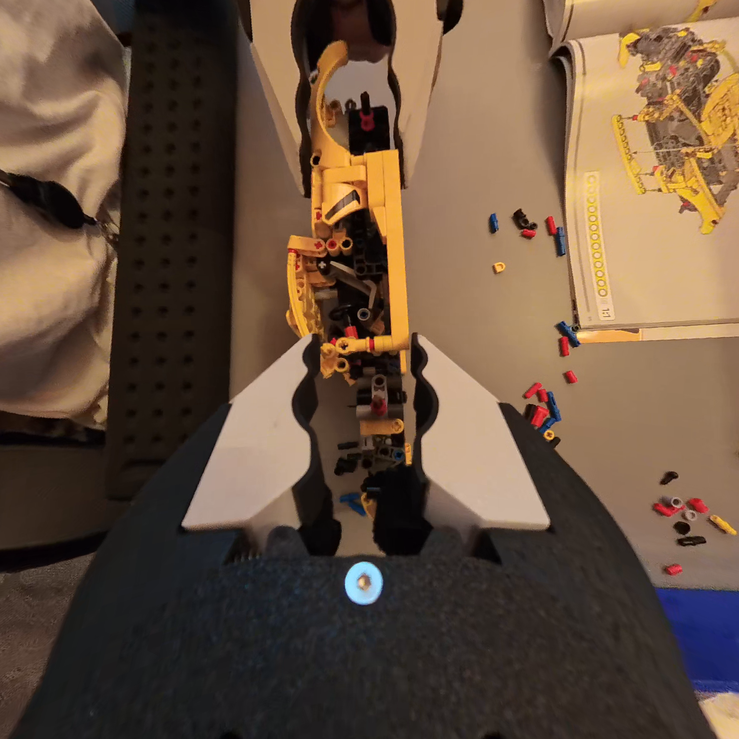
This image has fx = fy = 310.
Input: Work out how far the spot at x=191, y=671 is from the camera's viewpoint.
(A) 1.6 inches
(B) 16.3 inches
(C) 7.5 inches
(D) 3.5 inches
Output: A
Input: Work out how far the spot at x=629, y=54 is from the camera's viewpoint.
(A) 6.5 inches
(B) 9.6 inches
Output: B
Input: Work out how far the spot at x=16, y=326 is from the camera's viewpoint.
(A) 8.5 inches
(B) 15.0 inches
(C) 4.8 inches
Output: A
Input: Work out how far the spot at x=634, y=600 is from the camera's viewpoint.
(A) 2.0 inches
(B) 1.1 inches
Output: A
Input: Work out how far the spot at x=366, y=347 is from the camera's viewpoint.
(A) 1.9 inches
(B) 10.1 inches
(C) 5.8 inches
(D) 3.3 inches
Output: C
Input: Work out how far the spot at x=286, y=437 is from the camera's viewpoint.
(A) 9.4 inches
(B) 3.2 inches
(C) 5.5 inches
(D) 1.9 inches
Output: B
